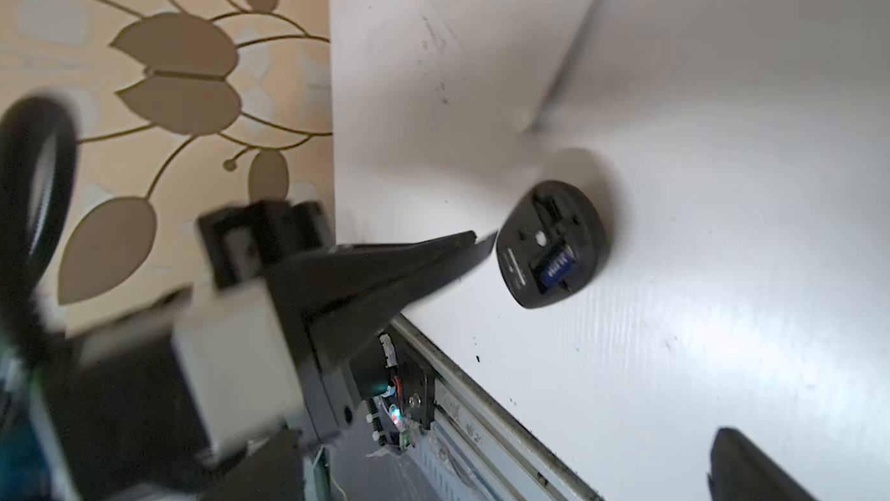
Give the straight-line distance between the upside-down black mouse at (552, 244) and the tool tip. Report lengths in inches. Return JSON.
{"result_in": 5.3}

